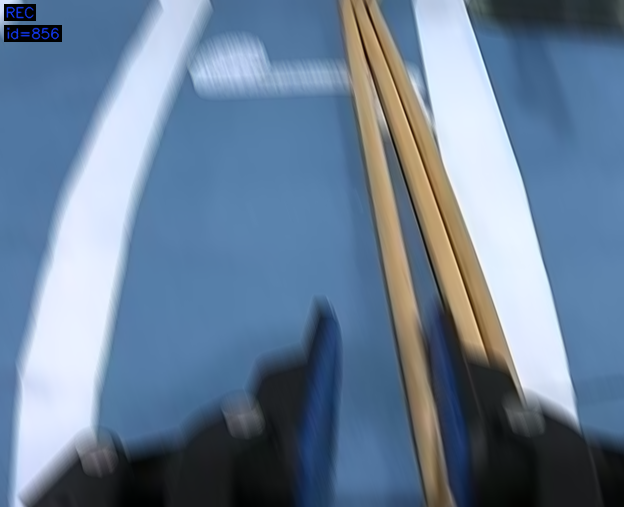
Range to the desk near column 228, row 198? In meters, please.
0.160 m
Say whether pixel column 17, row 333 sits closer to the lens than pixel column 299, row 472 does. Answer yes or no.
No
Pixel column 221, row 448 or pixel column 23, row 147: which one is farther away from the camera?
Pixel column 23, row 147
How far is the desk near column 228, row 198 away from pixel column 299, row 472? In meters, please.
0.106 m
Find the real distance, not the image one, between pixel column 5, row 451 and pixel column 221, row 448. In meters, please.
0.093 m
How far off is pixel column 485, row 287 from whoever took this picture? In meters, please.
0.137 m
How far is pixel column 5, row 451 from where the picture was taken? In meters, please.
0.116 m
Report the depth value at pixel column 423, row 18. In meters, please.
0.215 m
